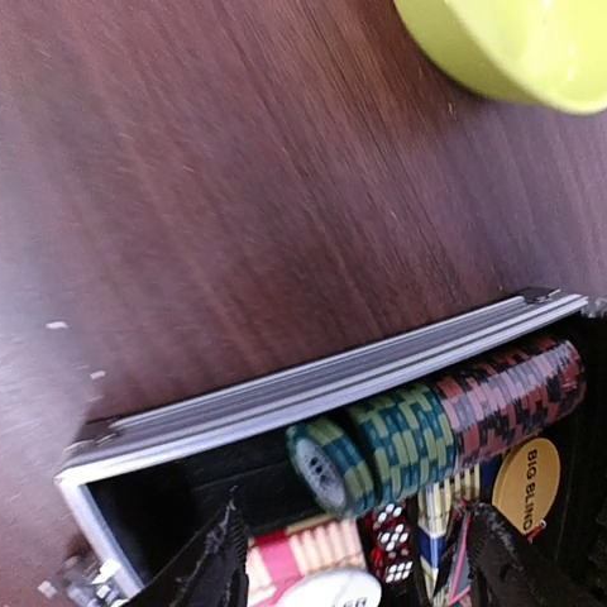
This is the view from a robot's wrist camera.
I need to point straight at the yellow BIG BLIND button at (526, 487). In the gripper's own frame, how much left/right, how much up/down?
0.076 m right; 0.057 m down

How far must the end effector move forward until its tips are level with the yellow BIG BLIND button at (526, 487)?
Roughly 0.059 m

